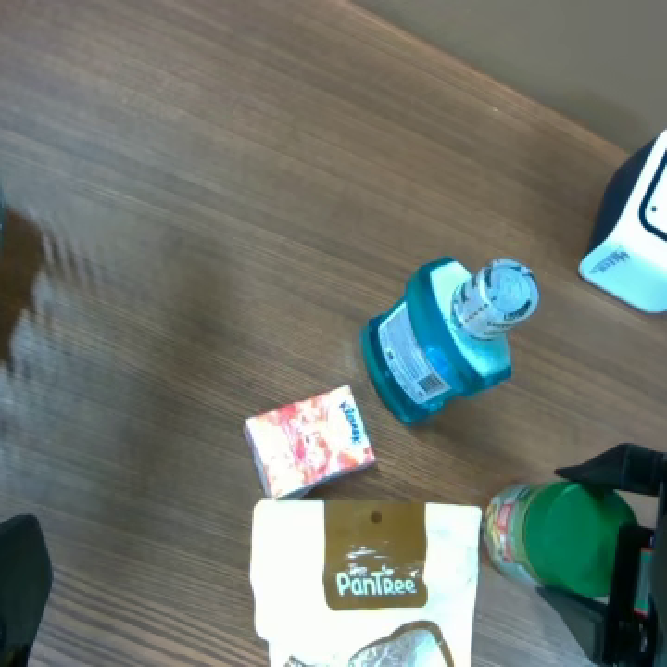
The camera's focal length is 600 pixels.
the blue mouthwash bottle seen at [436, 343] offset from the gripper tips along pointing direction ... 216 millimetres
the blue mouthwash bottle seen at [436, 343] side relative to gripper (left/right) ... Right
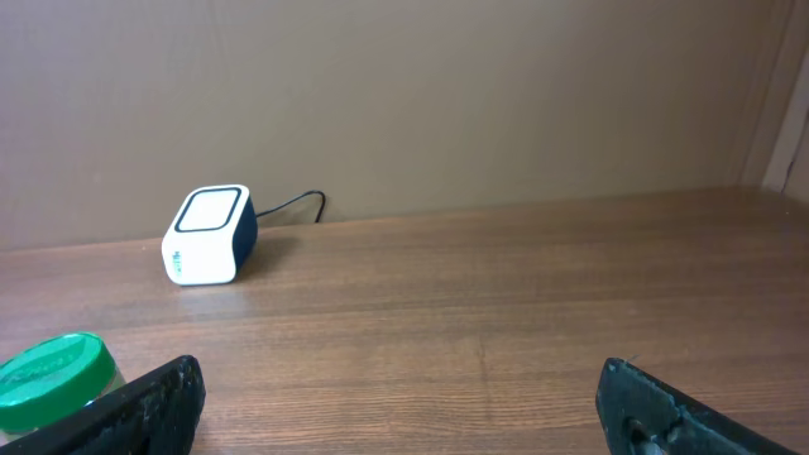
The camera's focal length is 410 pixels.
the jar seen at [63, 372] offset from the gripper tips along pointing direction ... 121 millimetres
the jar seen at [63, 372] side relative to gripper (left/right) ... Left
